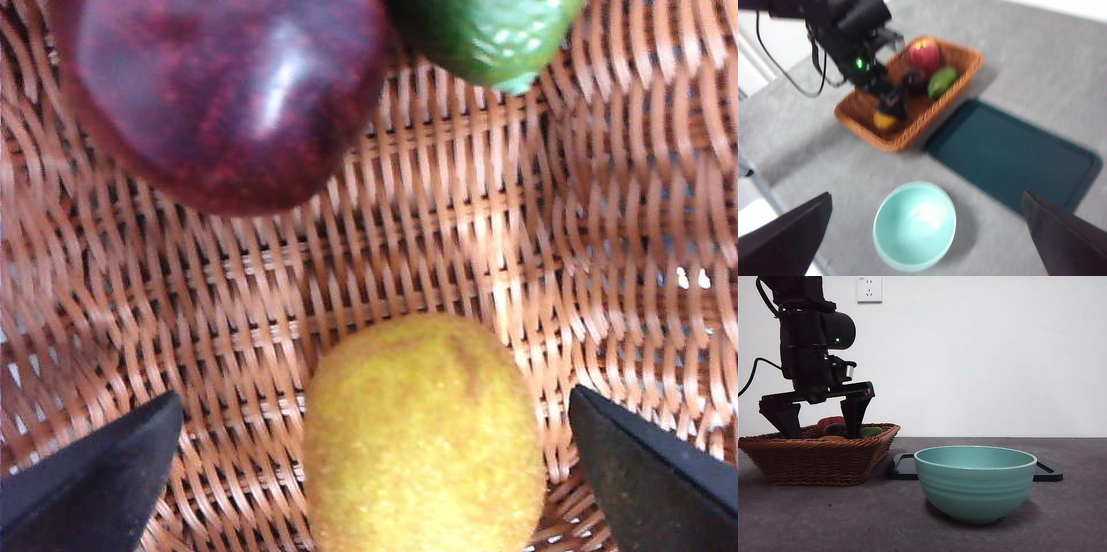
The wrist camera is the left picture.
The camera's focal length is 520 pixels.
The distance between the lens and the point at <637, 153> is 12.4 centimeters.
The distance between the lens and the dark purple fruit at <220, 92> is 8.3 centimeters.
The distance between the lens and the wicker basket at <462, 230> is 15.1 centimeters.
The distance between the lens and the green fruit at <490, 35> is 10.4 centimeters.
The distance between the lens and the point at <55, 90> is 13.1 centimeters.
The distance between the lens and the golden oval fruit at <420, 443> is 10.8 centimeters.
The dark purple fruit at <220, 92> lies at a distance from the wicker basket at <462, 230> of about 8.5 centimeters.
